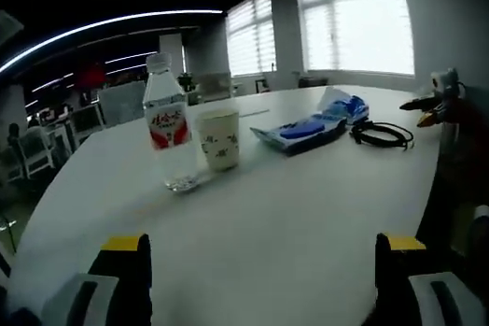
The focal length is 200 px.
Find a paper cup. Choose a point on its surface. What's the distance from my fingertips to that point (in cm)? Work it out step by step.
Where the fingertips would meet: pixel (263, 221), depth ≈ 12.4 cm
Paper cup: pixel (219, 137), depth ≈ 27.0 cm
Ahead = object depth − fingertip depth = 27.0 − 12.4 = 14.6 cm
Right of the fingertips ≈ -6.4 cm
Down from the fingertips ≈ -6.1 cm
Distance = √(ahead² + right² + down²) = √(14.6² + (-6.4)² + (-6.1)²) = 17.1 cm
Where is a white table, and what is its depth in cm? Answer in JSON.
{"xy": [280, 217], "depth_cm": 18.8}
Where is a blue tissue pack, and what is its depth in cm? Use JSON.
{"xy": [344, 106], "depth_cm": 48.7}
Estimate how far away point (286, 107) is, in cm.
74.1
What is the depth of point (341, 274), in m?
0.12
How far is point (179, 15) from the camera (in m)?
4.11
